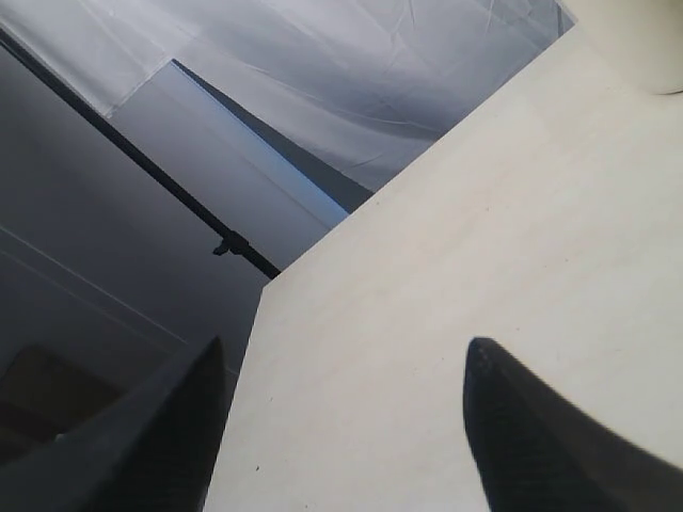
The in-plane displacement between the gripper axis and the cream bin @ (640, 44) amounts to 21.0 centimeters right and 6.5 centimeters up.
The remaining forward travel before the fingers are even with the cream bin @ (640, 44) is 29.6 centimeters.
